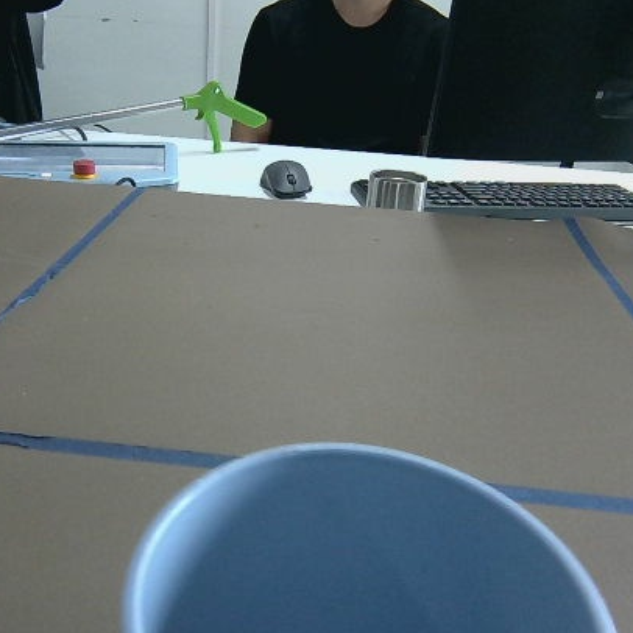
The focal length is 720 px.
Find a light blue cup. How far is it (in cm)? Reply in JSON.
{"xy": [317, 557], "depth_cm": 15.9}
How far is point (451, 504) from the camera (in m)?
0.144
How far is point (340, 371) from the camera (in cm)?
39.7
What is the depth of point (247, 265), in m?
0.531
